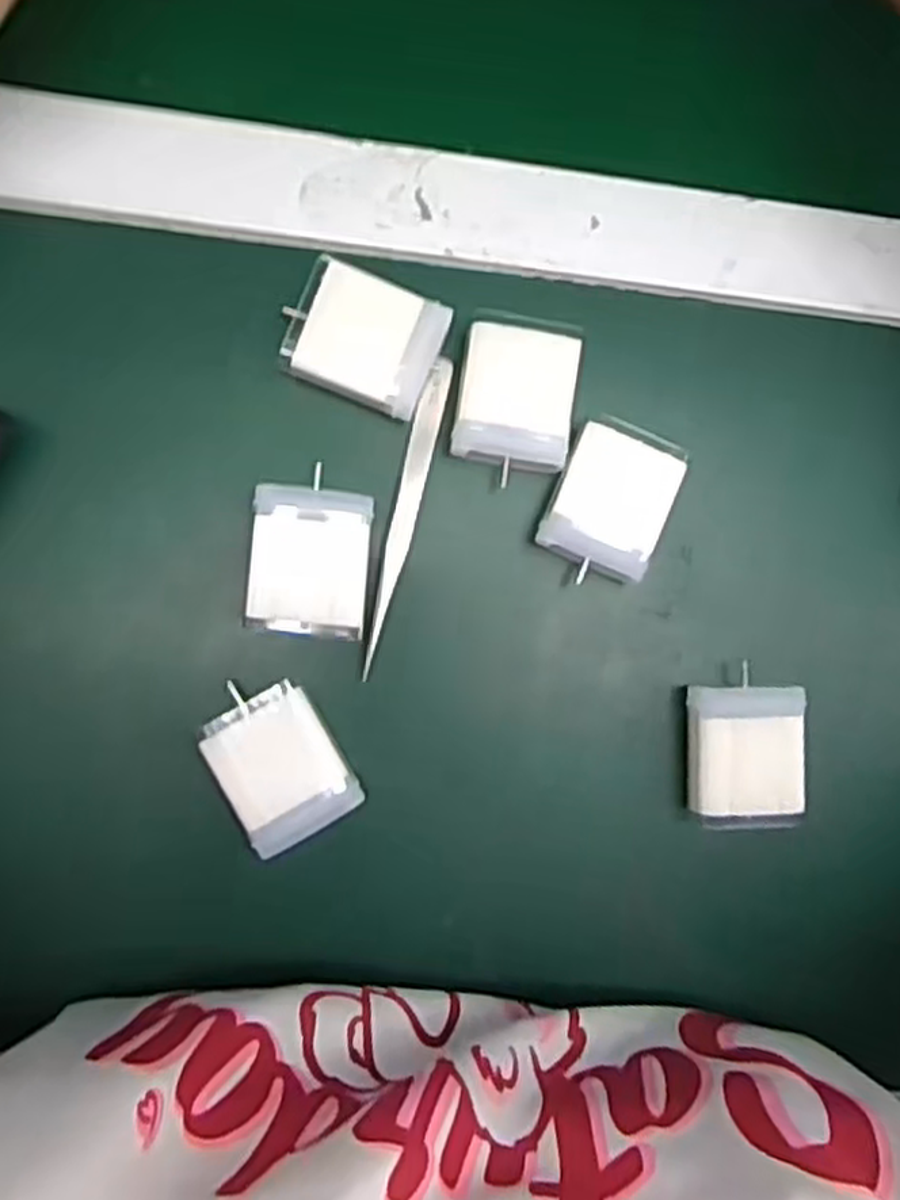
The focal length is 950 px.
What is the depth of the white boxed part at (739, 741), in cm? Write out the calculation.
Edge pixels: (743, 660), (743, 821)
True size across the view ≈ 6.0 cm
Size in pixels = 821 − 660 = 161 px
Distance = focal length × true size / size in pixels = 950 × 6.0 / 161 = 35.4 cm
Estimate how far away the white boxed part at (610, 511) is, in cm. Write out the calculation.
Edge pixels: (641, 431), (576, 584)
True size across the view ≈ 6.2 cm
Size in pixels = √((641 − 576)² + (584 − 431)²) = 166 px
Distance = focal length × true size / size in pixels = 950 × 6.2 / 166 = 35.5 cm
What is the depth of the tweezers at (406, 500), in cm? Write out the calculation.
Edge pixels: (443, 356), (362, 680)
True size across the view ≈ 12.2 cm
Size in pixels = √((443 − 362)² + (680 − 356)²) = 334 px
Distance = focal length × true size / size in pixels = 950 × 12.2 / 334 = 34.7 cm
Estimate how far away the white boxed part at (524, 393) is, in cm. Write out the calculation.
Edge pixels: (527, 326), (502, 487)
True size across the view ≈ 6.0 cm
Size in pixels = √((527 − 502)² + (487 − 326)²) = 163 px
Distance = focal length × true size / size in pixels = 950 × 6.0 / 163 = 35.0 cm
